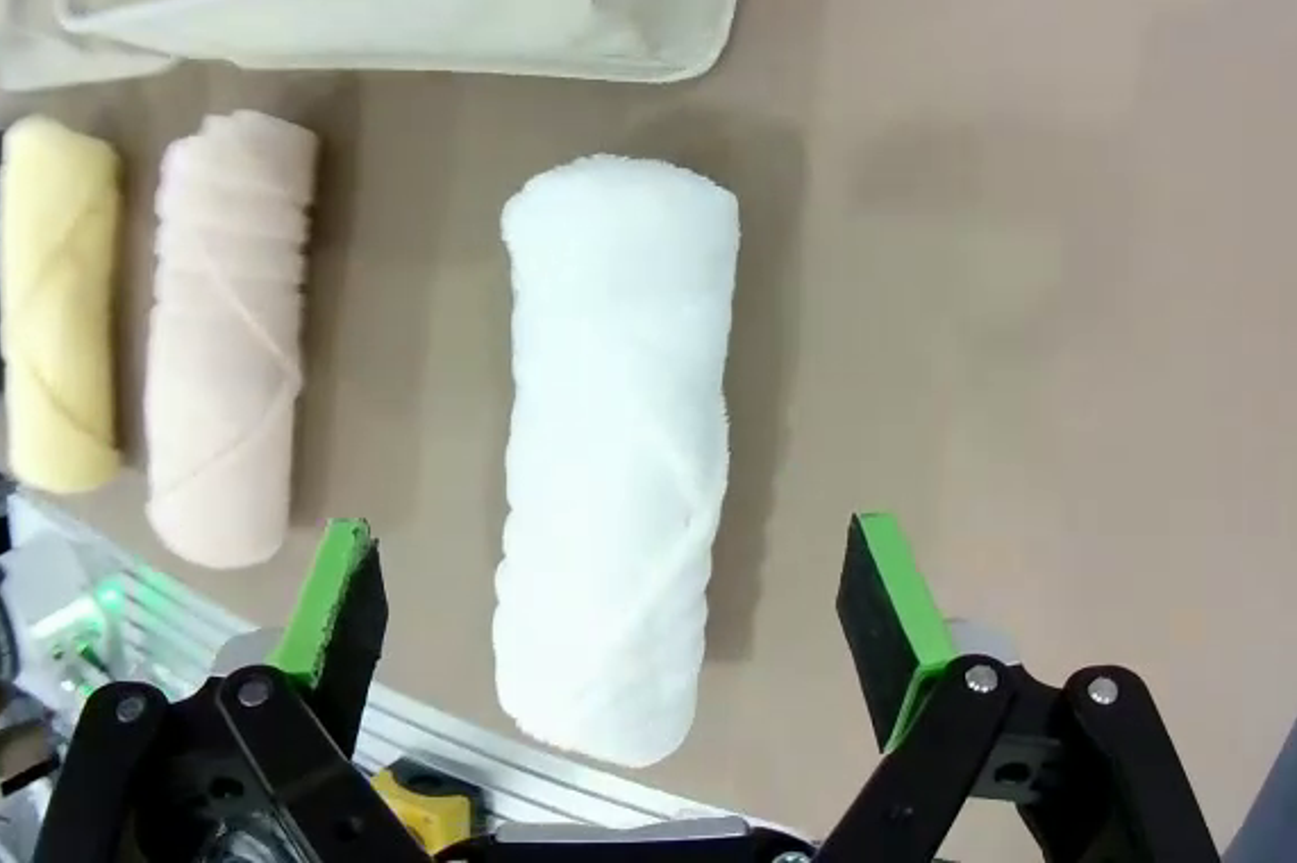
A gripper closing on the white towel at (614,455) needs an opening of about 8 centimeters.
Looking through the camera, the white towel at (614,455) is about 26 centimeters away.
